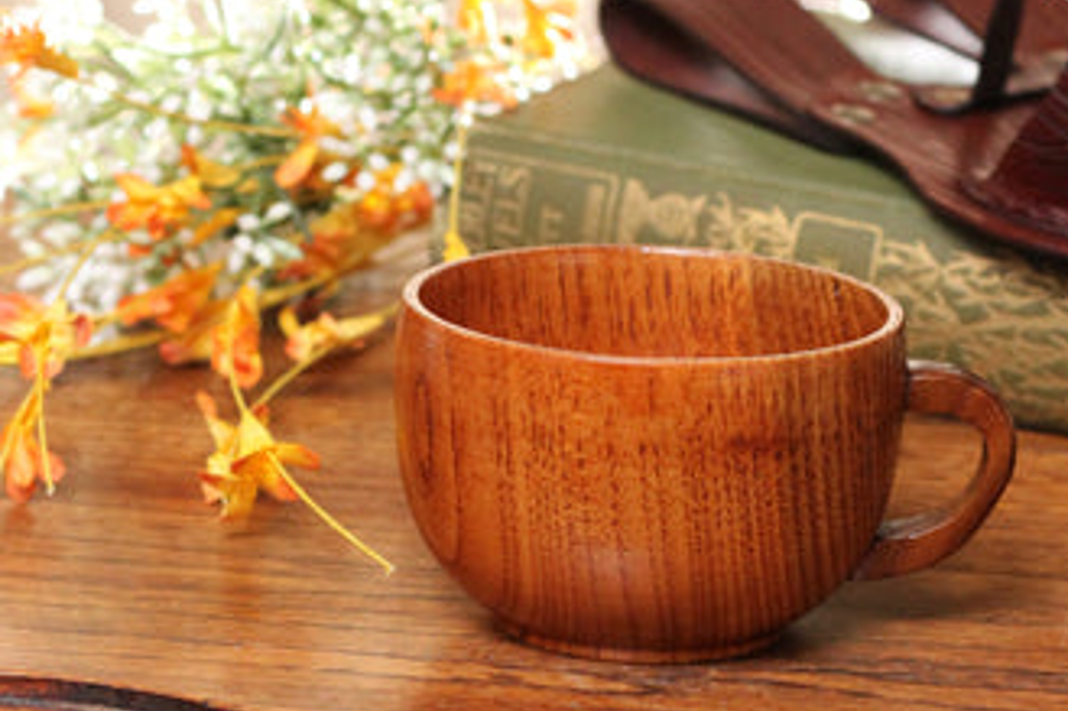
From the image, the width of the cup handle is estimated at 0.9 inches.
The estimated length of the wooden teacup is 4.2 inches.
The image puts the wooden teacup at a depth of 22.3 inches.
